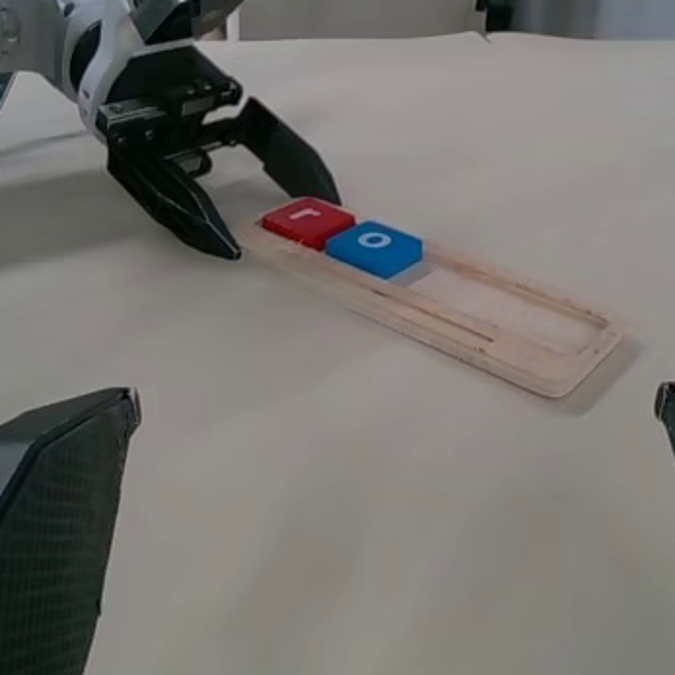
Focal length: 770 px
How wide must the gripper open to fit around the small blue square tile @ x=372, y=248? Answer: about 38 millimetres
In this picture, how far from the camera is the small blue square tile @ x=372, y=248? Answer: about 333 millimetres
